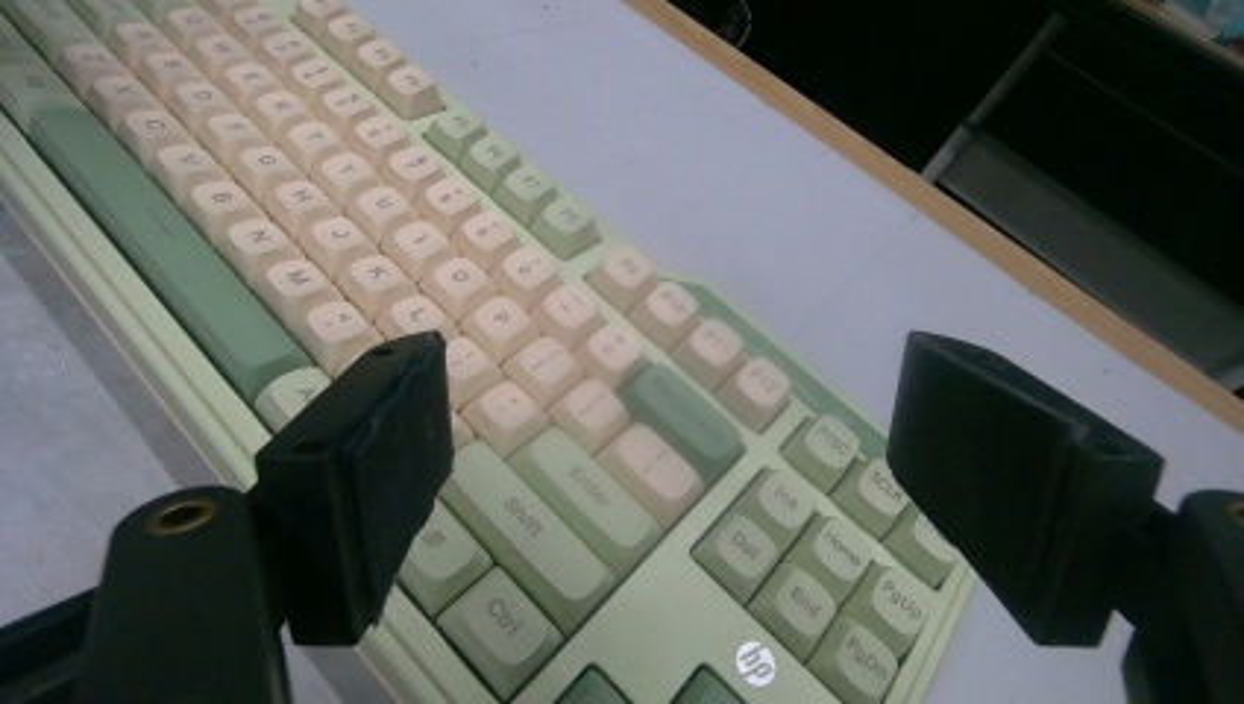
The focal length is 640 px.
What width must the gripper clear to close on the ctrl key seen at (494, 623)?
approx. 20 mm
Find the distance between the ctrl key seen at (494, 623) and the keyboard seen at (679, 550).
approx. 52 mm
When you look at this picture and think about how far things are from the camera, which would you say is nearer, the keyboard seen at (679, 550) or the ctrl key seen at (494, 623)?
the ctrl key
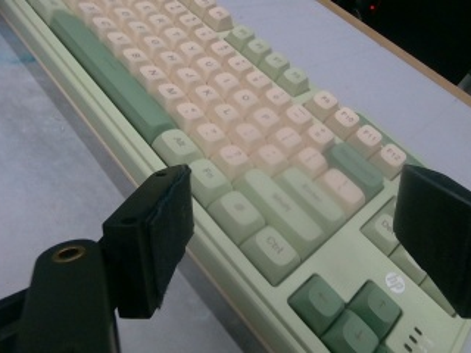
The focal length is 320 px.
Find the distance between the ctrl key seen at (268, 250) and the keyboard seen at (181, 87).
approx. 116 mm
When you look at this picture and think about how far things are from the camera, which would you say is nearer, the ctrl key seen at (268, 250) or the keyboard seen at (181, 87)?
the ctrl key
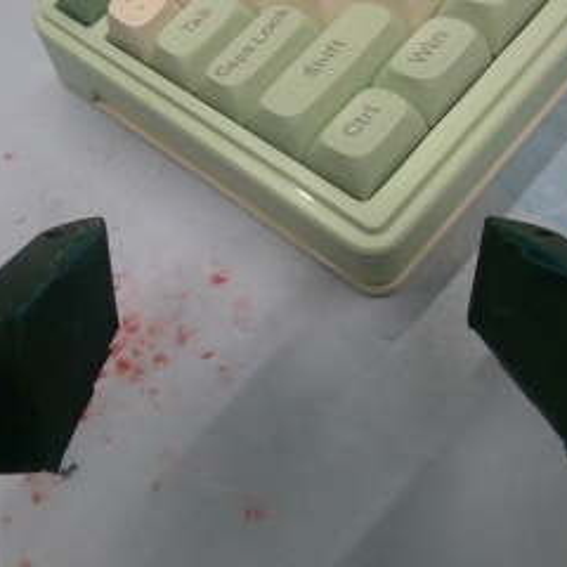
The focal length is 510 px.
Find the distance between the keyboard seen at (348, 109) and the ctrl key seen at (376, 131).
approx. 9 mm
